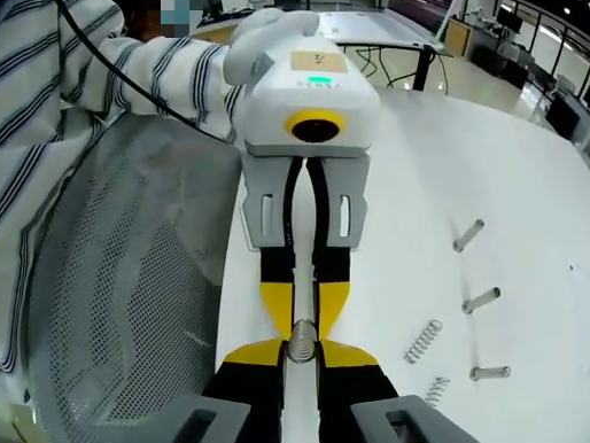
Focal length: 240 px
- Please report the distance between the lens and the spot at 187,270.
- 10.2 in
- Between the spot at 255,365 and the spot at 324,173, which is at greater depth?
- the spot at 324,173
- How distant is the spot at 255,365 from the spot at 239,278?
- 7.4 in
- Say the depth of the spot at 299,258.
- 10.6 in
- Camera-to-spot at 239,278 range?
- 10.3 in
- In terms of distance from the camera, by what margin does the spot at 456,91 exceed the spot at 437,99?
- 61.3 in
